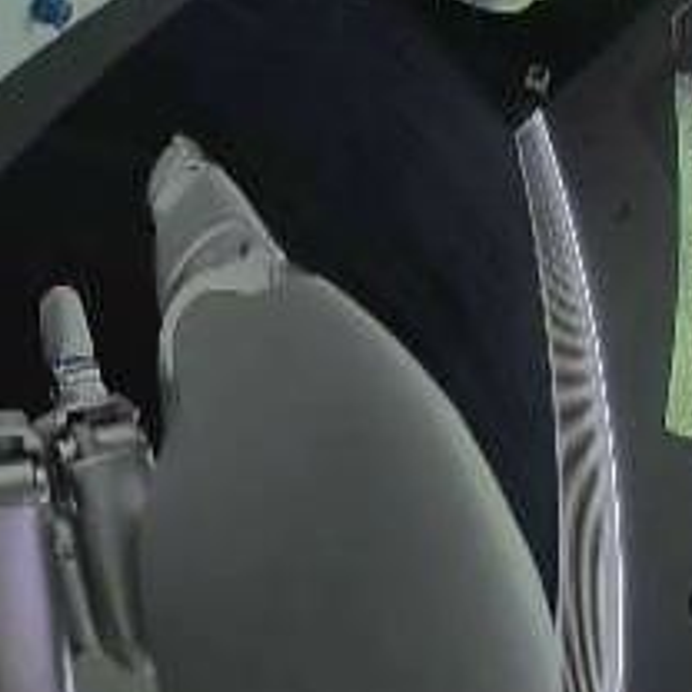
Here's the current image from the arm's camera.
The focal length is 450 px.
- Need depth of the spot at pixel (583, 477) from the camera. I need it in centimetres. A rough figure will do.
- 160 centimetres
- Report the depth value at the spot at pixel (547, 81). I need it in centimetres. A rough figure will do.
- 280 centimetres
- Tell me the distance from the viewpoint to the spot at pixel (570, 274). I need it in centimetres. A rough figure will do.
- 208 centimetres
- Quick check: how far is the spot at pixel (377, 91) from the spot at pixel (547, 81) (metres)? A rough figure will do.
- 1.83 metres
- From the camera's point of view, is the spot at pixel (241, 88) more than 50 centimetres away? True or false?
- true
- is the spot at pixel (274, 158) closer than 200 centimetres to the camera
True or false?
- true
